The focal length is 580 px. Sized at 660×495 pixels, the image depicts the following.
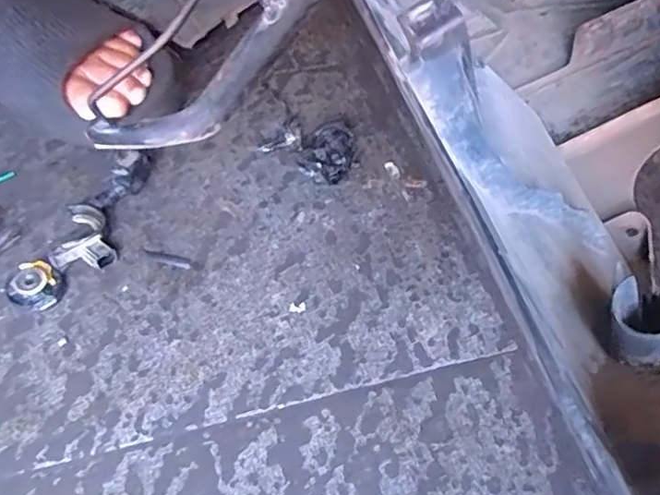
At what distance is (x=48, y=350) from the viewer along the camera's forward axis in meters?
0.324

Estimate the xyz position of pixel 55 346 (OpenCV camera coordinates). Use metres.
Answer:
(-0.152, 0.056, 0.325)

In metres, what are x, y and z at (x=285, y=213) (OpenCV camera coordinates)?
(-0.029, -0.021, 0.394)

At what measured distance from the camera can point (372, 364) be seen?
1.036 feet

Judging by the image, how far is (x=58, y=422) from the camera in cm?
29.5

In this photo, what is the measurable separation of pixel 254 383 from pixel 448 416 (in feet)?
0.345

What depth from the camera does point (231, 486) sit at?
0.272 m

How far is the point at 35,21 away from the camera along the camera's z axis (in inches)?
17.53

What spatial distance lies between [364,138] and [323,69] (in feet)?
0.311

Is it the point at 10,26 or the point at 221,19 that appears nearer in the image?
the point at 10,26

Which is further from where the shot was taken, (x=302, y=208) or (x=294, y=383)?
(x=302, y=208)

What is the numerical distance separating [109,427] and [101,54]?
0.292 metres

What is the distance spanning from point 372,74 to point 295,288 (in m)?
0.234

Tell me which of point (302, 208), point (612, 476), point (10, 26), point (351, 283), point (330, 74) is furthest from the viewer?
point (330, 74)

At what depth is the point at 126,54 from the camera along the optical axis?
1.547ft

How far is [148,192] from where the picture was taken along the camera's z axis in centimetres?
40.9

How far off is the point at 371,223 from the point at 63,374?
0.205m

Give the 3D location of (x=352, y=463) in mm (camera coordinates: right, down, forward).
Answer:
(11, 107, 277)

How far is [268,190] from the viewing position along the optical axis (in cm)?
40.8

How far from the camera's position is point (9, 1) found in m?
0.444

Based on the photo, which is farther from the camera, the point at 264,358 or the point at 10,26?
the point at 10,26

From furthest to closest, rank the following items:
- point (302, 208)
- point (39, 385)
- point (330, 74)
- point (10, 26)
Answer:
point (330, 74)
point (10, 26)
point (302, 208)
point (39, 385)

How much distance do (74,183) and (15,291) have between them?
0.338ft
